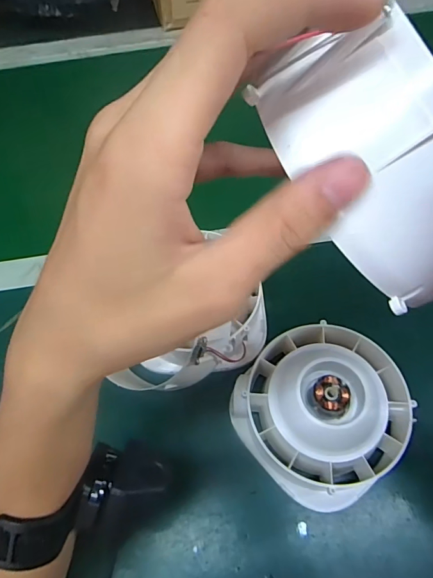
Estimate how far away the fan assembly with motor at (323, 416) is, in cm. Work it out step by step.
Opposite edges: (267, 344), (384, 475)
Physical size ~ 14.7 cm
Size in pixels = sqrt((384 - 267)**2 + (475 - 344)**2) = 176 px
Focal length ~ 400 px
Distance from the camera = focal length * physical size / size in pixels = 400 * 14.7 / 176 = 33.4 cm
